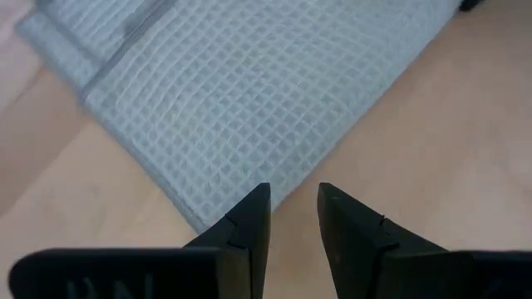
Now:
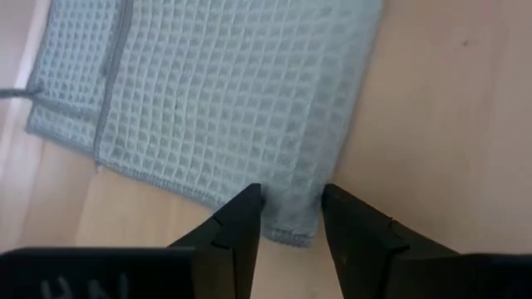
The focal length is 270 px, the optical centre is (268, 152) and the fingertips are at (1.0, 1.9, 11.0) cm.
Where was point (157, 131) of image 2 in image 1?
[152, 107]
